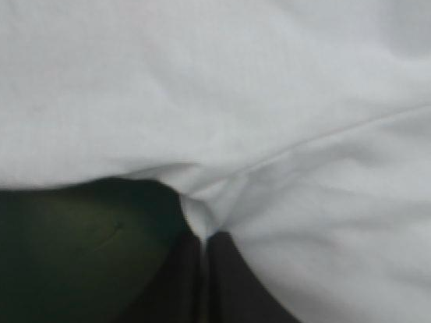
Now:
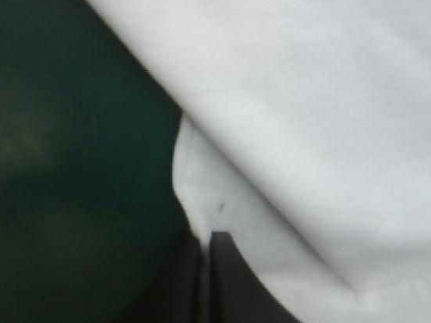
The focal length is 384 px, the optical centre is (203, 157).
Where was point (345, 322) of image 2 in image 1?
out of view
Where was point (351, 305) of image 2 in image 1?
out of view
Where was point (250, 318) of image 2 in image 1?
on the gripper
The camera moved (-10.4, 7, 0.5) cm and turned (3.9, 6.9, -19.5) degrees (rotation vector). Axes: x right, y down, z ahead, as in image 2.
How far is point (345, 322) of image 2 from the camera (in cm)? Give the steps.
Match in image 1: out of view, so can't triangulate
Depth ≈ 13.0 cm
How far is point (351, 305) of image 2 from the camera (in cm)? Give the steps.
Match in image 1: out of view, so can't triangulate
Depth ≈ 13.0 cm
